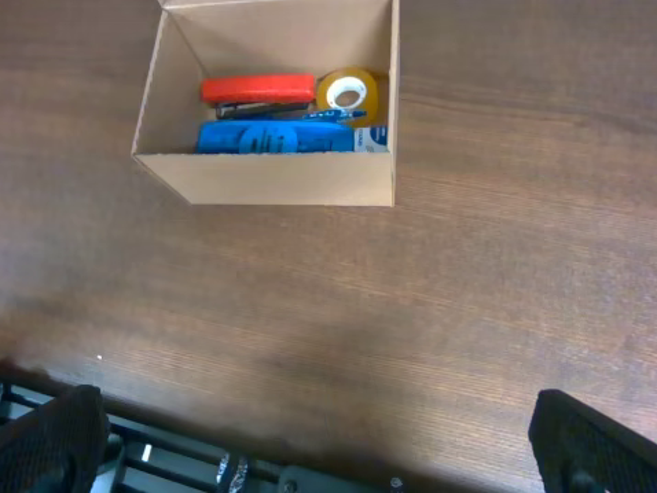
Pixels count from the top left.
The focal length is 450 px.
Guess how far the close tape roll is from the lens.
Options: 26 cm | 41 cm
41 cm

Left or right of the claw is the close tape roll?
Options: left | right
right

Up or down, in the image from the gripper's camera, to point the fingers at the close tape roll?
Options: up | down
up

